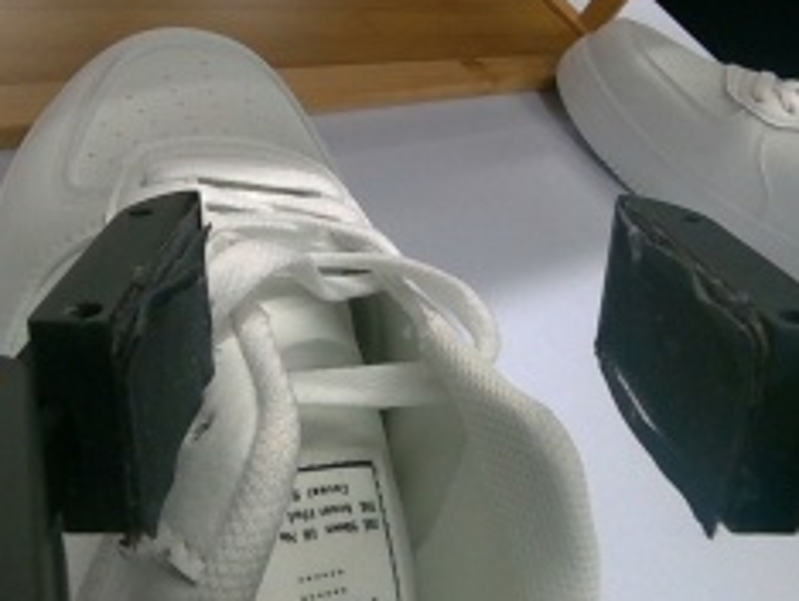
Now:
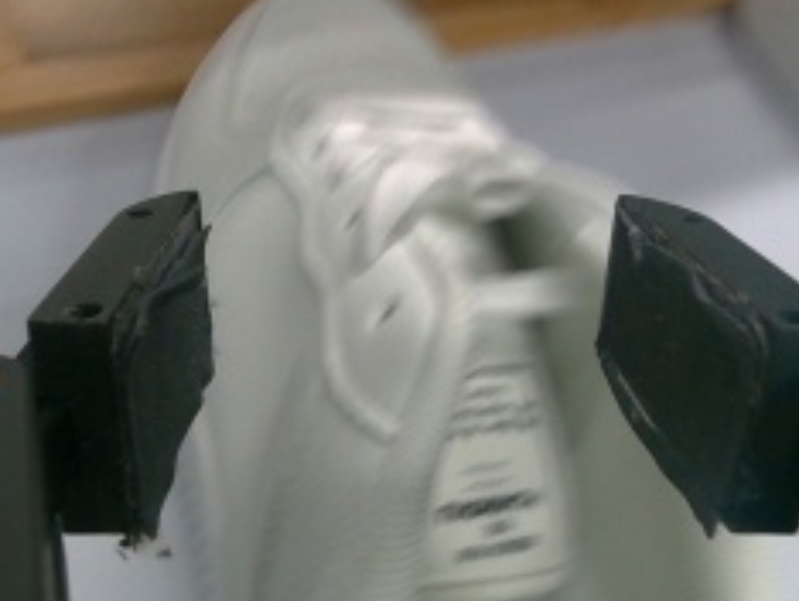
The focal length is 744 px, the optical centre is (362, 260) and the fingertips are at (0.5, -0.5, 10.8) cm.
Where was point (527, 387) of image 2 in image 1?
[366, 486]
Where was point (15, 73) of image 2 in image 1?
out of view
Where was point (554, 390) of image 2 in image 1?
[397, 488]
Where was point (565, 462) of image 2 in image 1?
[405, 567]
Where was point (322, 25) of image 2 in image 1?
[184, 75]
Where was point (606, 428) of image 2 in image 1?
[460, 520]
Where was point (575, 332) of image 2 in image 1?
[422, 424]
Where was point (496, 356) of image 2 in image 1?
[337, 450]
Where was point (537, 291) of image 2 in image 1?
[387, 379]
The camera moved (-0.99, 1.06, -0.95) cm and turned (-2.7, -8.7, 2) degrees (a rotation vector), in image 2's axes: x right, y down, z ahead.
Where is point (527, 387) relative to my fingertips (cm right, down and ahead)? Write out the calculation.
Match in image 1: (366, 486)
Lens distortion: small
Corrected for the turn = (366, 486) rotated by (2.7, 8.7, -2) degrees = (486, 449)
Disparity in y = 449 - 387 = 62 px
Pixels from centre = 449 - 260 = 189 px
Depth = (focal length * move down - pixels from centre * move ahead) / disparity = (744 * 1.06 - 189 * (-0.95)) / 62 = (788.64 - (-179.55)) / 62 = 968.19 / 62 = 15.6 cm
Right of the camera = (x - centre x) * depth / focal length = (527 - 362) * 15.6 / 744 = 3.5 cm
Down from the camera = (y - centre y) * depth / focal length = (387 - 260) * 15.6 / 744 = 2.7 cm
Offset = (right, down, depth) - fingertips = (3.5, 2.7, 15.6) - (0.5, -0.5, 10.8) = (3.0, 3.2, 4.8) cm
If I closed now, would that point be between the fingertips? no
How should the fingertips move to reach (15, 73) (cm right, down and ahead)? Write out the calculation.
Match in image 1: out of view, so can't triangulate
Depth ~ 24.3 cm
Right of the camera = (x - centre x) * depth / focal length = (15 - 362) * 24.3 / 744 = -11.3 cm
Down from the camera = (y - centre y) * depth / focal length = (73 - 260) * 24.3 / 744 = -6.1 cm
Offset = (right, down, depth) - fingertips = (-11.3, -6.1, 24.3) - (0.5, -0.5, 10.8) = (-11.8, -5.6, 13.5) cm
If I closed now, would that point be between the fingertips? no
